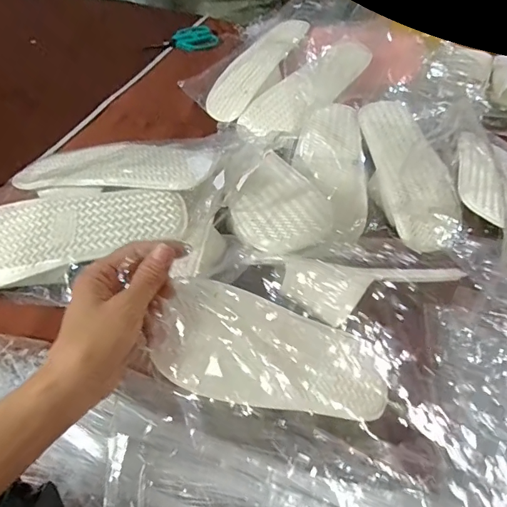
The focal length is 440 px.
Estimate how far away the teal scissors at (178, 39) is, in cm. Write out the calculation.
Opposite edges: (143, 48), (218, 36)
Physical size across the view ≈ 15.4 cm
Apparent size = √((218 - 143)² + (48 - 36)²) = 76 px
Distance = focal length · physical size / apparent size = 440 · 15.4 / 76 = 89.2 cm
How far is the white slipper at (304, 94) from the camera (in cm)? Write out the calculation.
Opposite edges: (252, 133), (364, 45)
Physical size across the view ≈ 21.6 cm
Apparent size = √((364 - 252)² + (133 - 45)²) = 142 px
Distance = focal length · physical size / apparent size = 440 · 21.6 / 142 = 66.9 cm
